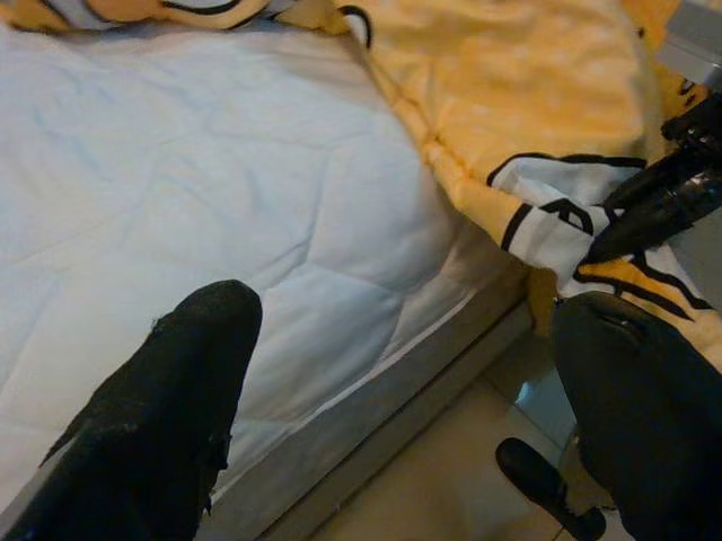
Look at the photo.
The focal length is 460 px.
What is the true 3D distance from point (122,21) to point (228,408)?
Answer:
approx. 17.4 inches
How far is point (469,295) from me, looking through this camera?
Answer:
approx. 15.6 inches
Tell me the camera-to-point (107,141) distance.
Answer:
approx. 13.1 inches
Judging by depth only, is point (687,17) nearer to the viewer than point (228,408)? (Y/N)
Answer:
N
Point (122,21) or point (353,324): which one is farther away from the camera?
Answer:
point (122,21)
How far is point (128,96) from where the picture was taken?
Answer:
approx. 14.1 inches
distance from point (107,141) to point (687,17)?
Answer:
approx. 14.0 inches
